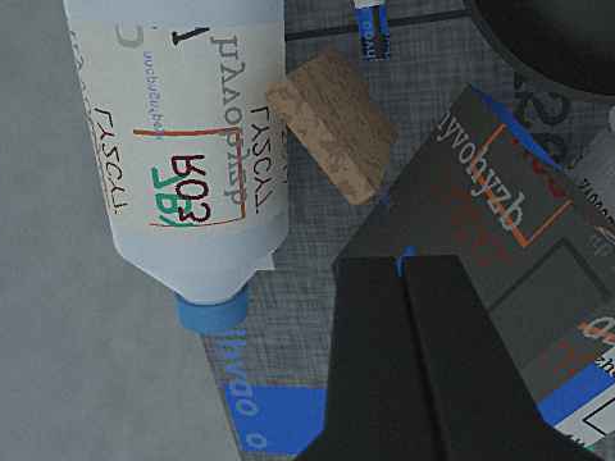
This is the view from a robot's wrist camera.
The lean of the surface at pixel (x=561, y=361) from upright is 65°.
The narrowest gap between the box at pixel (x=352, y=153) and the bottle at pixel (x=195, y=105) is 0.5 cm.
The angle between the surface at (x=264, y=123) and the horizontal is 70°.
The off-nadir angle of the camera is 31°.
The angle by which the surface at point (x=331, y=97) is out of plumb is 0°.
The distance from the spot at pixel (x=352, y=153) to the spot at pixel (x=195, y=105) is 4.8 cm.
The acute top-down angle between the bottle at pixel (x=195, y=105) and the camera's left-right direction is 90°.
